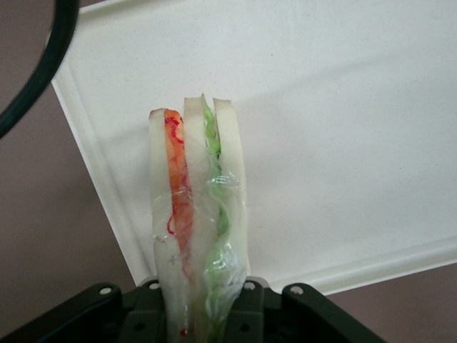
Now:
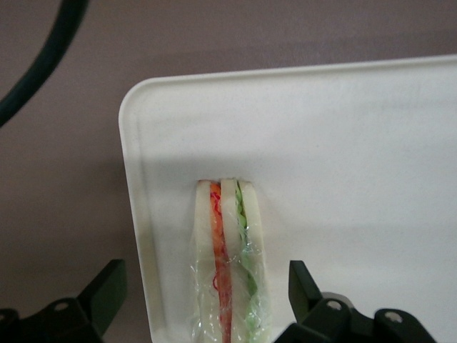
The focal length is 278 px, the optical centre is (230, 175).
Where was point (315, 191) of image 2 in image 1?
[280, 106]
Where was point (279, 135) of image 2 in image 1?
[228, 52]
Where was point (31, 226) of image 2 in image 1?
out of view
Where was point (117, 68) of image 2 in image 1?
[31, 12]
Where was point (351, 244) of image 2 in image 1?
[330, 155]
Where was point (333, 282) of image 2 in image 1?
[321, 201]
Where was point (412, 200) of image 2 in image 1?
[381, 93]
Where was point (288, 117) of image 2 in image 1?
[234, 29]
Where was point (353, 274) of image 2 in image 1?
[339, 187]
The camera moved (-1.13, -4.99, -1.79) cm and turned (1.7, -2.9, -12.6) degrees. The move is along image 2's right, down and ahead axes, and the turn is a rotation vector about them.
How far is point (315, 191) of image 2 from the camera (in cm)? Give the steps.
In image 1: (280, 106)
Lens distortion: small
Corrected for the turn = (280, 106) rotated by (-1.7, 2.9, 12.6) degrees = (307, 128)
Disparity in y = 128 − 191 = -63 px
Pixels from centre = 128 − 175 = -47 px
Depth = (focal length × move down − pixels from centre × move ahead) / disparity = (278 × (-4.99) − (-47) × (-1.79)) / (-63) = (-1387.22 − 84.13) / (-63) = -1471.35 / (-63) = 23.4 cm
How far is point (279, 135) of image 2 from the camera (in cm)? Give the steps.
In image 1: (228, 52)
Lens distortion: small
Corrected for the turn = (228, 52) rotated by (-1.7, 2.9, 12.6) degrees = (268, 65)
Disparity in y = 65 − 135 = -70 px
Pixels from centre = 65 − 175 = -110 px
Depth = (focal length × move down − pixels from centre × move ahead) / disparity = (278 × (-4.99) − (-110) × (-1.79)) / (-70) = (-1387.22 − 196.9) / (-70) = -1584.12 / (-70) = 22.6 cm
